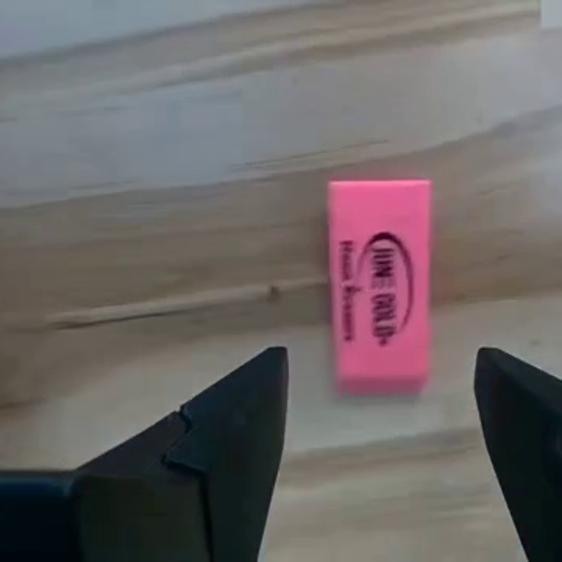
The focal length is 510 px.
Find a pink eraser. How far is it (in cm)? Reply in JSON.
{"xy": [378, 209], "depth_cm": 10.6}
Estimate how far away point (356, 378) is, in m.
0.118
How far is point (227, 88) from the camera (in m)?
0.104
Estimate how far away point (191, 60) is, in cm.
10.3
